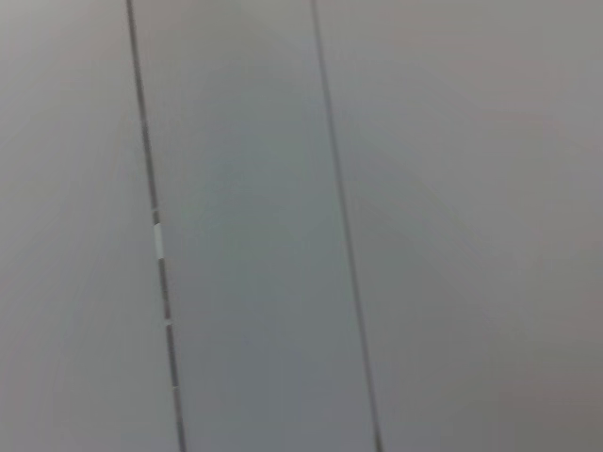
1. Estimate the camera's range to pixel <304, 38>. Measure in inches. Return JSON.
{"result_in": 16.0}
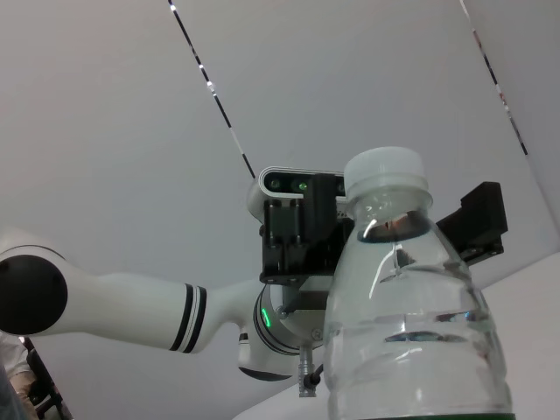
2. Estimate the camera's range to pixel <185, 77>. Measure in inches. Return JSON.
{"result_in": 31.0}
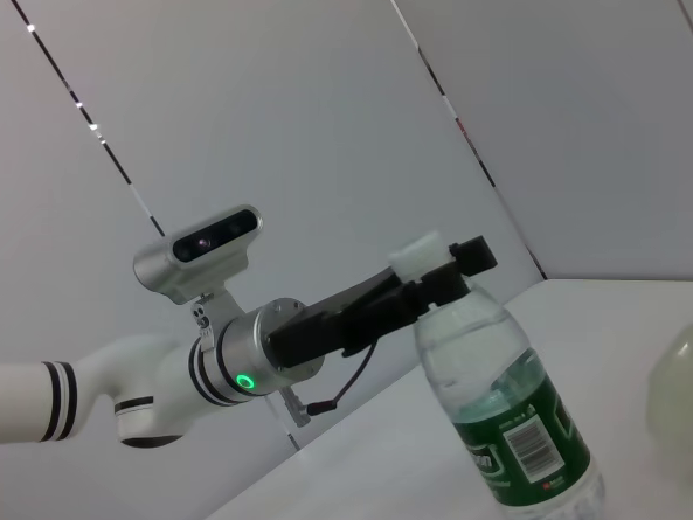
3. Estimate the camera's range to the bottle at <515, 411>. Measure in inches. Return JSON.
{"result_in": 15.8}
